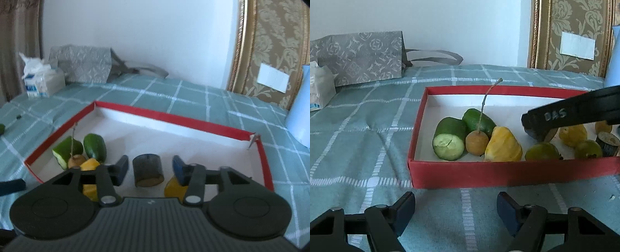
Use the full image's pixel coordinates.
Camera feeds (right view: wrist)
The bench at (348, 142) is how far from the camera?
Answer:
It's about 24.2 cm away.
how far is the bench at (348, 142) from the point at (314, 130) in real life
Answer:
I'd say 9.3 cm.
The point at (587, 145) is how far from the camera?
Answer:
The camera is 20.0 cm from the point at (587, 145).
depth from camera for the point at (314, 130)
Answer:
26.9 cm or so.
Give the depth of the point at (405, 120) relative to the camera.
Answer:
Its depth is about 29.9 cm.
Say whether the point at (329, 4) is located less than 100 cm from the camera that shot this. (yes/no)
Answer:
Yes.
